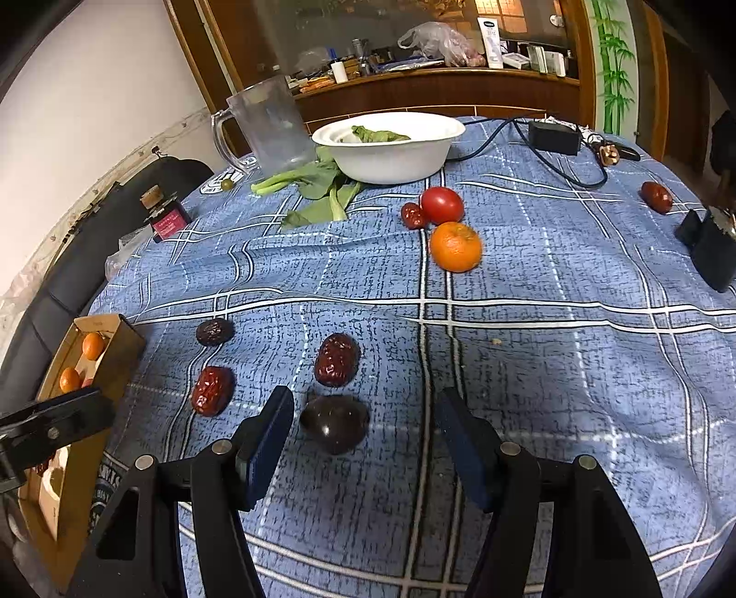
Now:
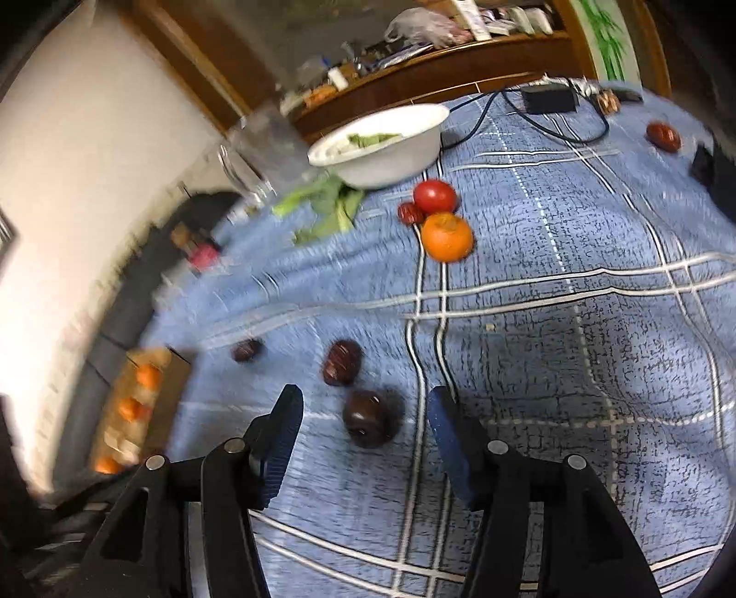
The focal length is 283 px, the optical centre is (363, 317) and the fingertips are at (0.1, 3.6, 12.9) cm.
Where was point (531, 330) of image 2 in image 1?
[535, 349]
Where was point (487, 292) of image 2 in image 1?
[494, 307]
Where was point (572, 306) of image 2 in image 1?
[572, 332]
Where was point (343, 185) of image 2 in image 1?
[340, 174]
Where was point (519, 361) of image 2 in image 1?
[534, 376]
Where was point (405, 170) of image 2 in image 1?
[409, 173]
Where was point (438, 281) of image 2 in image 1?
[443, 288]
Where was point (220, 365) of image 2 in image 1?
[179, 343]
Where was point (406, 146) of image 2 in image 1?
[415, 149]
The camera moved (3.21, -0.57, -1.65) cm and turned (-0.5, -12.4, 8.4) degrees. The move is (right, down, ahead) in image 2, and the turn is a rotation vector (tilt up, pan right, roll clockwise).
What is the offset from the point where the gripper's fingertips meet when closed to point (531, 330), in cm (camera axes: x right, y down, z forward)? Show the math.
In image 1: (535, 349)
Lens distortion: too large to triangulate
Estimated depth ≈ 11.7 cm
Right of the camera ≈ 8.0 cm
Down from the camera ≈ 0.6 cm
Offset = (right, down, depth) - fingertips = (8.0, 0.6, 11.7) - (0.1, 3.6, 12.9) = (7.9, -3.0, -1.2) cm
Would closing now pinch that exact spot? no
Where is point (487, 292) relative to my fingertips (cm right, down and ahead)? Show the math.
In image 1: (494, 307)
Lens distortion: small
Corrected for the turn = (494, 307) rotated by (0.5, 12.4, -8.4) degrees = (574, 276)
Parallax in x = 574 - 487 = 87 px
Pixels from centre = 574 - 363 = 211 px
Depth = (focal length · move right - pixels from centre · move ahead) / parallax = (283 · 3.21 - 211 · (-1.65)) / 87 = (908.43 - (-348.15)) / 87 = 1256.58 / 87 = 14.4 cm
Right of the camera ≈ 6.9 cm
Down from the camera ≈ -1.4 cm
Offset = (right, down, depth) - fingertips = (6.9, -1.4, 14.4) - (0.1, 3.6, 12.9) = (6.8, -5.0, 1.5) cm
Would closing now pinch that exact spot? no
